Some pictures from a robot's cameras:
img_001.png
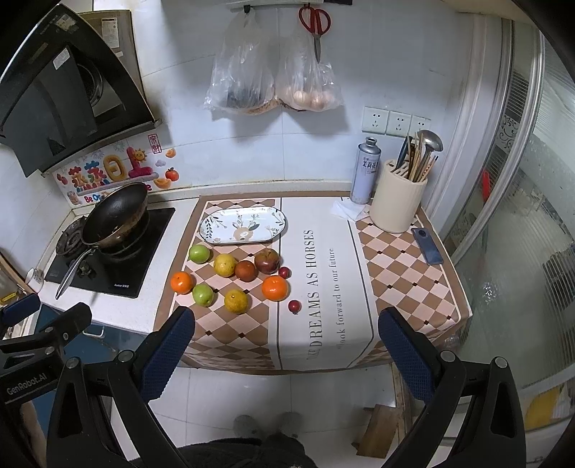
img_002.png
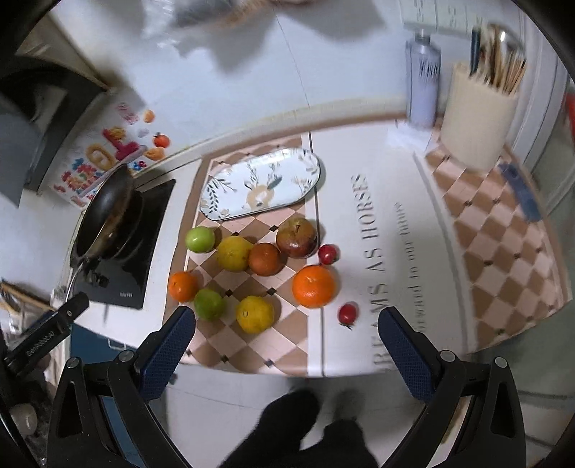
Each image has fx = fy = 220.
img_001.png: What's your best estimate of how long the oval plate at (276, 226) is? 11.1 in.
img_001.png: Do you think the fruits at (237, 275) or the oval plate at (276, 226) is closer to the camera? The fruits.
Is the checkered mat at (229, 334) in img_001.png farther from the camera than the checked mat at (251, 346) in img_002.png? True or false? True.
